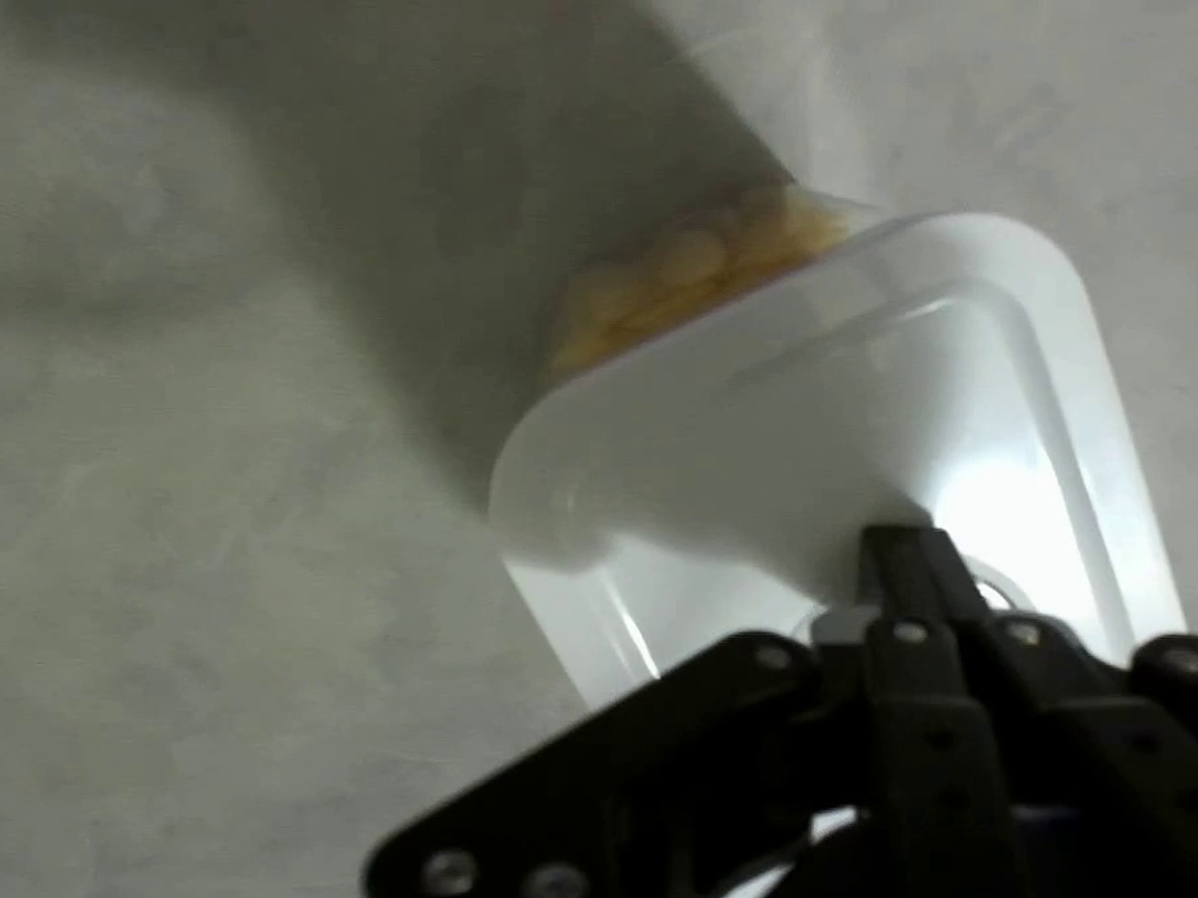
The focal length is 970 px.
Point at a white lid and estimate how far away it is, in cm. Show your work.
Pixel: (889, 393)
Opposite edges: (520, 586), (1120, 409)
Span in pixels = √((1120 − 520)² + (586 − 409)²) = 626 px
Real span ≈ 10.8 cm
Distance from the camera = focal length × real span / span in pixels = 970 × 10.8 / 626 = 16.7 cm
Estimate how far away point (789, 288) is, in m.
0.154
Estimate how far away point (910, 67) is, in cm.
29.9
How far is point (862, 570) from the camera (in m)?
0.165
